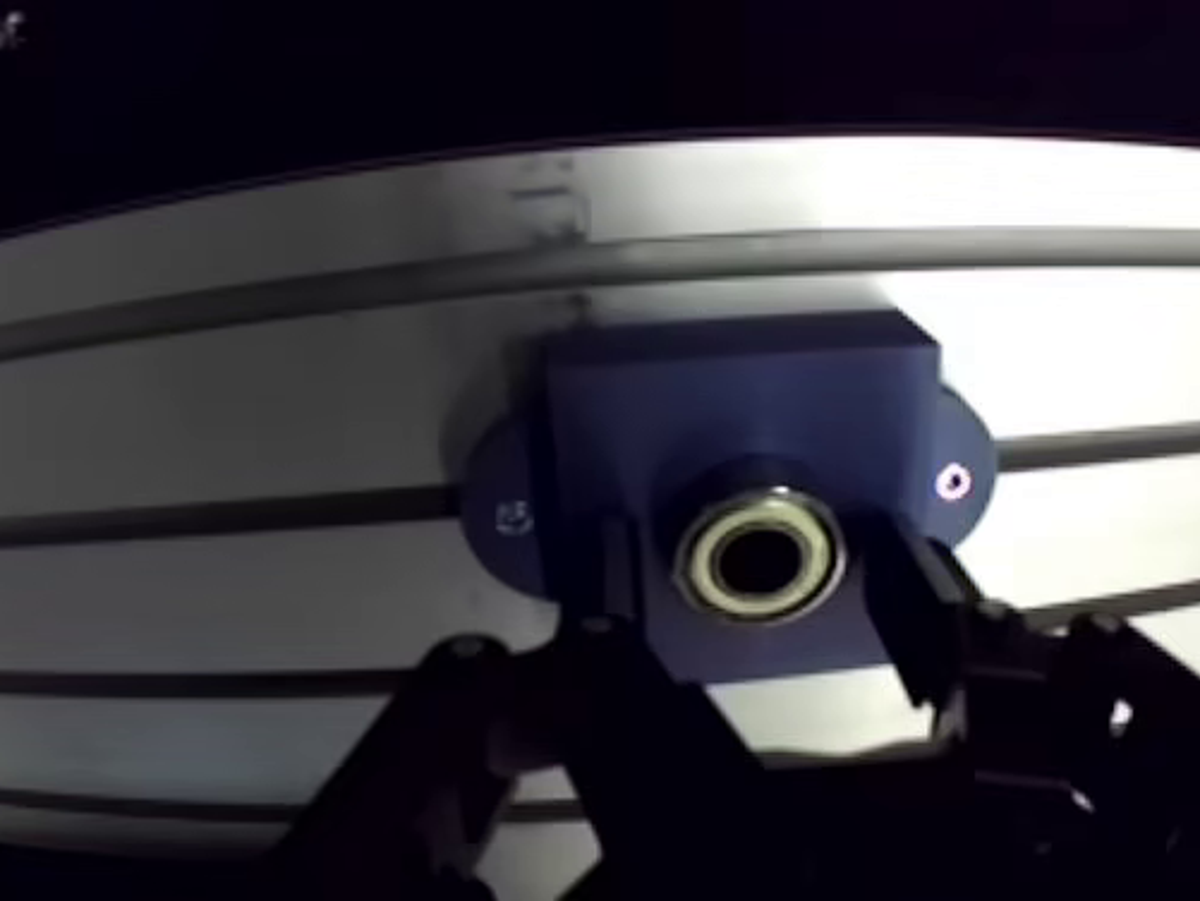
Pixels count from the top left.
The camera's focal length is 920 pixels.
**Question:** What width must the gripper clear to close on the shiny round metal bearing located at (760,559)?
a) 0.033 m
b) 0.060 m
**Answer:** a

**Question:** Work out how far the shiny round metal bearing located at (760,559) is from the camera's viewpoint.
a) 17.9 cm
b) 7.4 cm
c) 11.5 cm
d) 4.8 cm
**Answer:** a

